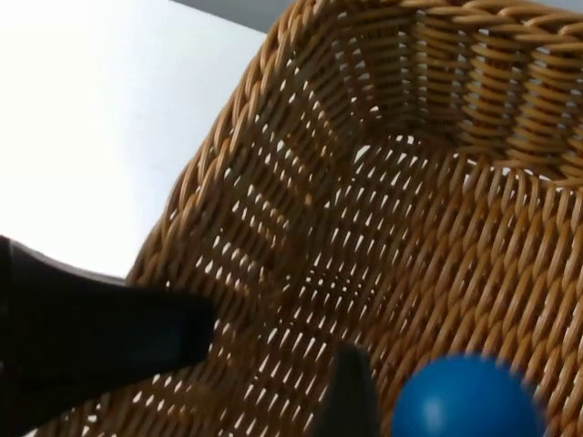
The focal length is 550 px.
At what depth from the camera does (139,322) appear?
169mm

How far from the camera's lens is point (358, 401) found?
0.304 feet

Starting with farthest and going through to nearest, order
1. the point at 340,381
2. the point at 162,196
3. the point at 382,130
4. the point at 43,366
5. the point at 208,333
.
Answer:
the point at 162,196, the point at 382,130, the point at 208,333, the point at 43,366, the point at 340,381

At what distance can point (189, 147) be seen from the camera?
18.58 inches

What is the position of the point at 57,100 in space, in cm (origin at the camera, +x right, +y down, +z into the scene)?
(-21.0, -12.1, 50.7)

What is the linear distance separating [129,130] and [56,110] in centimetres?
7.4

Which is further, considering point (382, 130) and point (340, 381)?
point (382, 130)

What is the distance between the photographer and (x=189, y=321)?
18.4 cm

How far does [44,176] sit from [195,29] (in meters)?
0.192

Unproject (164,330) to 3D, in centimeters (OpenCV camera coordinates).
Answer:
(-4.0, 3.1, 17.6)

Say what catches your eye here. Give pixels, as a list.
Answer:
- blue ball [465,398]
- open basket [365,236]

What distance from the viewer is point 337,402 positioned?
3.60 inches

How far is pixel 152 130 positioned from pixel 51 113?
0.319 ft

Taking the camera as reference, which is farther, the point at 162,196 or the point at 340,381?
the point at 162,196

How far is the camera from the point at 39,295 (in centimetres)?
14.6

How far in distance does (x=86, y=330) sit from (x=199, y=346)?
0.141 feet

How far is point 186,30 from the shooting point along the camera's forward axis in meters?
0.523

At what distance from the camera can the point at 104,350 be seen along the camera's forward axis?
16.1 centimetres
